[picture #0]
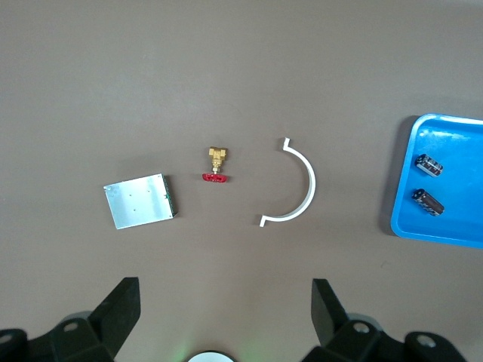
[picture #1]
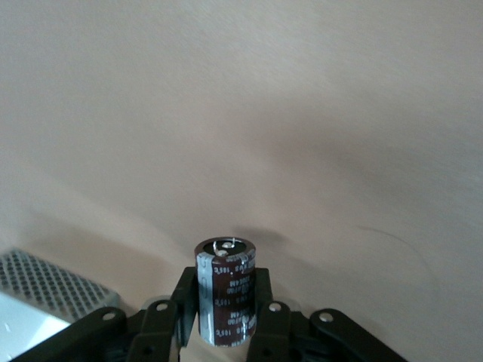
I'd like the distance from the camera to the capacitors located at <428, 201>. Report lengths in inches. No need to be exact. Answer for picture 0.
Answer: About 24in from the camera.
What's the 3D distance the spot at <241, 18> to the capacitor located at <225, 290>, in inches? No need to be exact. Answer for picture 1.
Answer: About 5in apart.
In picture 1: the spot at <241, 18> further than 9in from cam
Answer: no
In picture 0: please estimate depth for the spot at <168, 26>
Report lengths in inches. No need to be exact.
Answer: It's roughly 23in from the lens.
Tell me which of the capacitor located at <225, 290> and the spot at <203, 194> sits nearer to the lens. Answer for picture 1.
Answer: Going with the capacitor located at <225, 290>.
